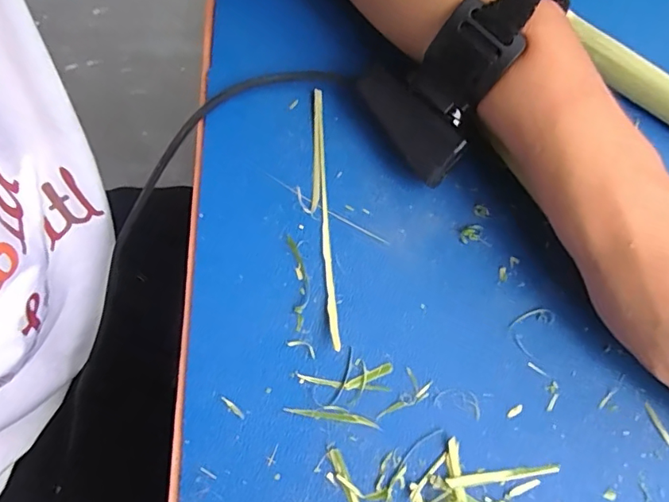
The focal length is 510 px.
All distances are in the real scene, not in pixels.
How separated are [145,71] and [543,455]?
1.20 m

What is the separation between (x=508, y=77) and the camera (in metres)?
0.23

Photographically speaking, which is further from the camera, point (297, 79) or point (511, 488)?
point (297, 79)

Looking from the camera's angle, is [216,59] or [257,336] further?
[216,59]

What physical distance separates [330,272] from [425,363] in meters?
0.07

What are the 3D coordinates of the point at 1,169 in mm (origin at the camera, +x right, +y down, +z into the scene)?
(-190, -46, 291)

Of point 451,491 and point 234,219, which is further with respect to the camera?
point 234,219

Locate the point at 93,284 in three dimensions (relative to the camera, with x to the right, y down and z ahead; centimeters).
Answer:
(-19.1, 2.7, 40.4)

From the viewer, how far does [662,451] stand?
0.871ft

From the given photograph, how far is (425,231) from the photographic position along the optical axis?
288 mm

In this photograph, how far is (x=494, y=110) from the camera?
0.810 ft

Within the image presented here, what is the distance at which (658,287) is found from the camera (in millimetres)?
224

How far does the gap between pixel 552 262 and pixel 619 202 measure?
6.9 centimetres

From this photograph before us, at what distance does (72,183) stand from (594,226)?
0.31 m

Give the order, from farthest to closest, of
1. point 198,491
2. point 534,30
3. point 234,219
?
point 234,219 > point 198,491 > point 534,30

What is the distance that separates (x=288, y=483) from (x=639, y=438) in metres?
0.18

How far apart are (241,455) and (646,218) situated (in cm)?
22.0

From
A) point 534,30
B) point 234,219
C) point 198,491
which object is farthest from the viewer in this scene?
point 234,219

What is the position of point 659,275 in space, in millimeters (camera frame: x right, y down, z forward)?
(143, 11, 224)

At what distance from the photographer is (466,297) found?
28.0cm

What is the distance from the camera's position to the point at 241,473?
0.26 meters

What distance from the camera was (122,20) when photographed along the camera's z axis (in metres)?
1.18

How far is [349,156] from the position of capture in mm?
296
